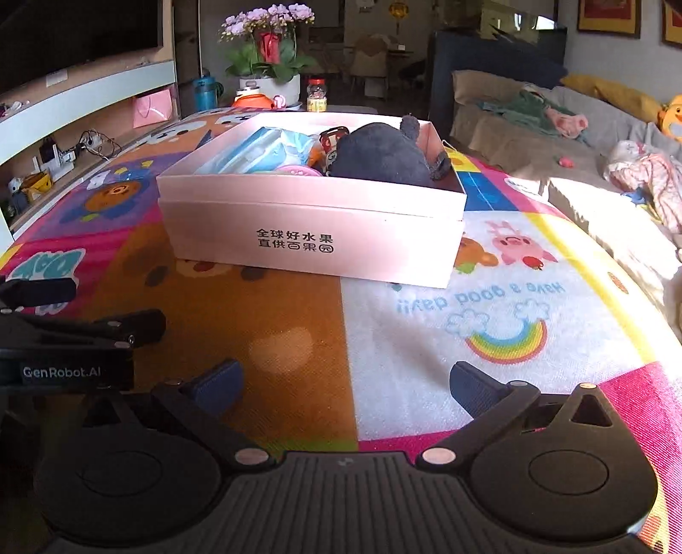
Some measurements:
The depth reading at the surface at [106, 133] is 156 centimeters.
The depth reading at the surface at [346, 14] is 387 centimeters.
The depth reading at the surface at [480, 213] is 28 centimeters.
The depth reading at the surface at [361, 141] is 20 centimeters.
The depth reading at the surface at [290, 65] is 98 centimeters.
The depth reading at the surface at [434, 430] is 13 centimeters.
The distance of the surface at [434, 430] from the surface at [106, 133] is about 251 centimeters.
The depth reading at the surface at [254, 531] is 4 centimeters.
